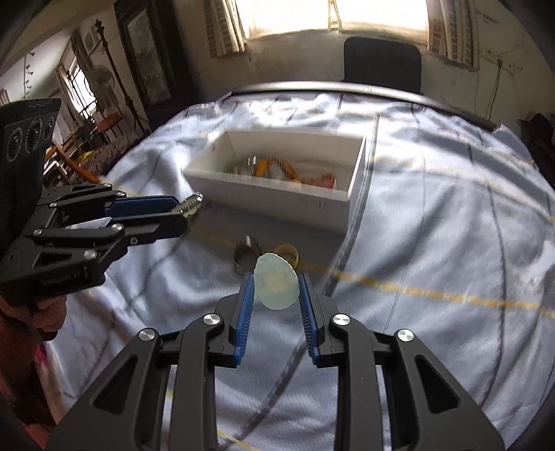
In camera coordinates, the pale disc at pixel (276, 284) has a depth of 12 cm.
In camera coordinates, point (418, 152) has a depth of 23 cm.
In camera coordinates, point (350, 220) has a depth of 18 cm.
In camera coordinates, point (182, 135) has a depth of 41 cm.
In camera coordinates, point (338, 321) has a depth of 8 cm.
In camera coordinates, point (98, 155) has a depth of 175 cm.
